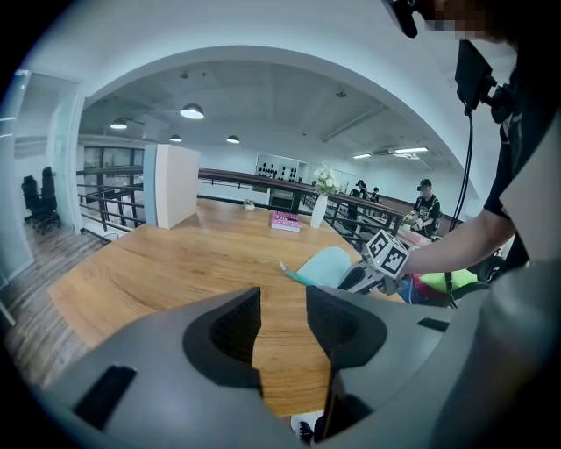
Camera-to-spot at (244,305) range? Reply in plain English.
Depth: 0.07 m.

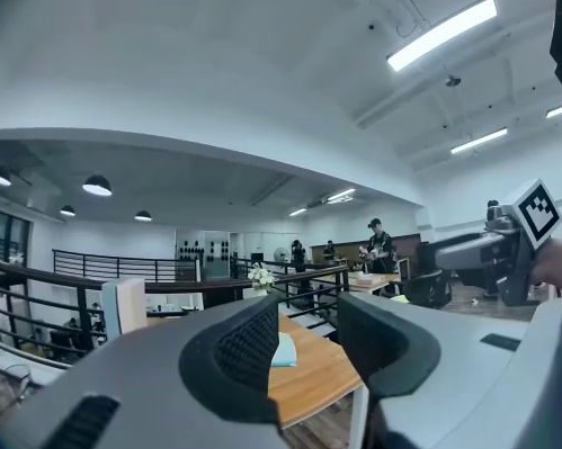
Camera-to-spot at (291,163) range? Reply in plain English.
Depth: 1.75 m.

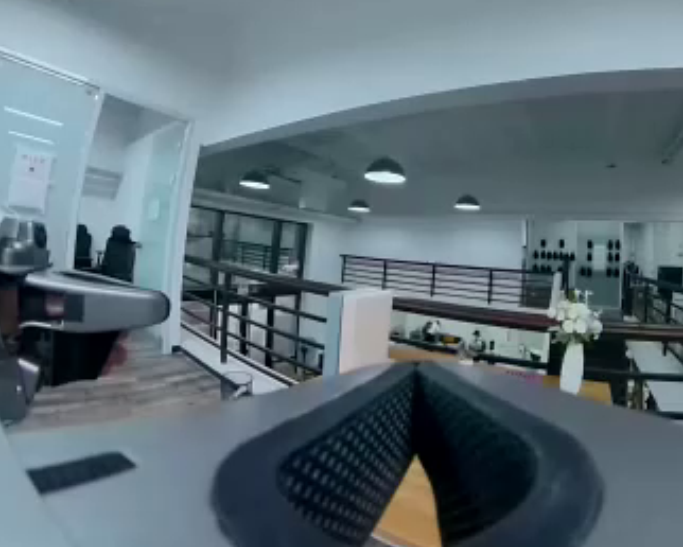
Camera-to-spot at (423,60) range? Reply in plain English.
Depth: 1.54 m.

